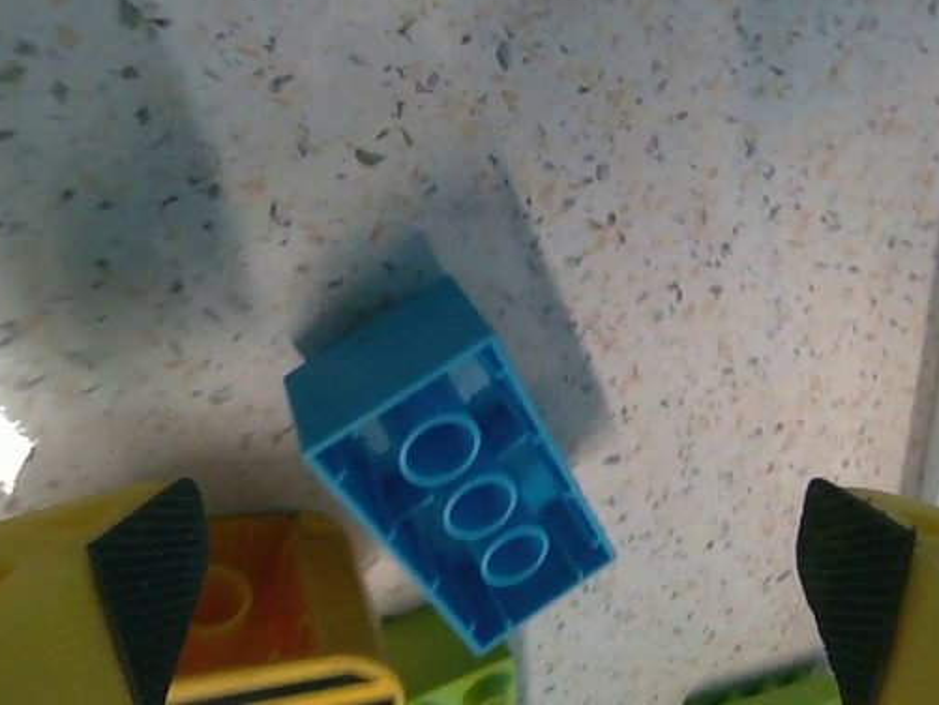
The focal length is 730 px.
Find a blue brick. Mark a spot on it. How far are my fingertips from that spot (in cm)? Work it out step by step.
Where the fingertips would meet: at (502, 522), depth ≈ 9.3 cm
Blue brick: at (420, 428), depth ≈ 10.7 cm
Forward = object depth - fingertip depth = 10.7 - 9.3 = 1.4 cm
Right of the fingertips ≈ -1.2 cm
Down from the fingertips ≈ -0.9 cm
Straight-line distance = √(forward² + right² + down²) = √(1.4² + (-1.2)² + (-0.9)²) = 2.1 cm
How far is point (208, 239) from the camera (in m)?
0.106
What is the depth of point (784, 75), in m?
0.134
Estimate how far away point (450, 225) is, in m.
0.121
